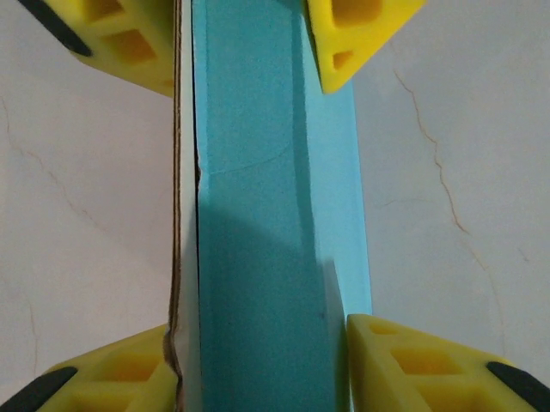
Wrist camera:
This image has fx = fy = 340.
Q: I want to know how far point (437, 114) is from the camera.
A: Approximately 0.179 meters.
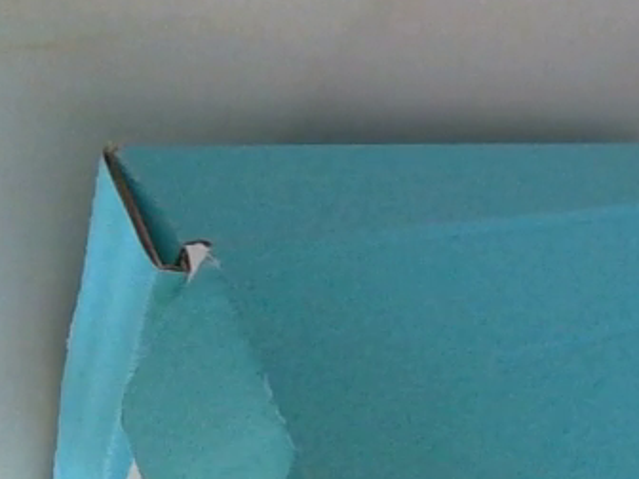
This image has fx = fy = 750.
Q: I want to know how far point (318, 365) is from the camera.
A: Approximately 0.106 meters.
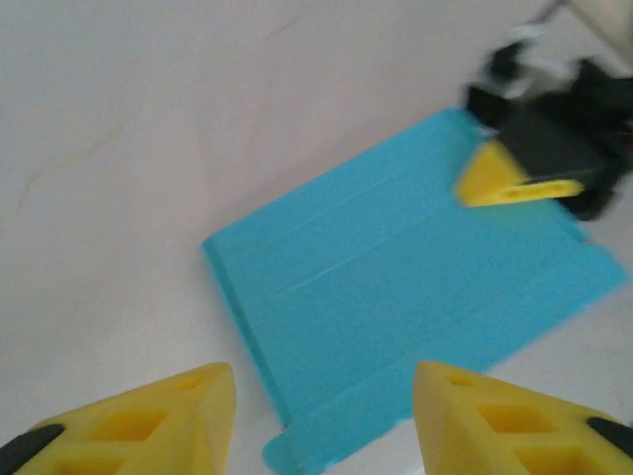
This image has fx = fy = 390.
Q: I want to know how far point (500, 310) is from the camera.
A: Approximately 0.203 meters.
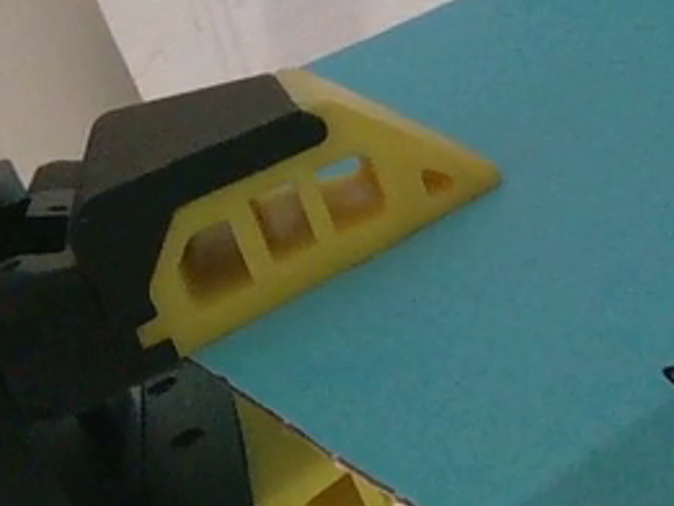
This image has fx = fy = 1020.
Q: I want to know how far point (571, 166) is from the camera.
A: Approximately 0.158 meters.
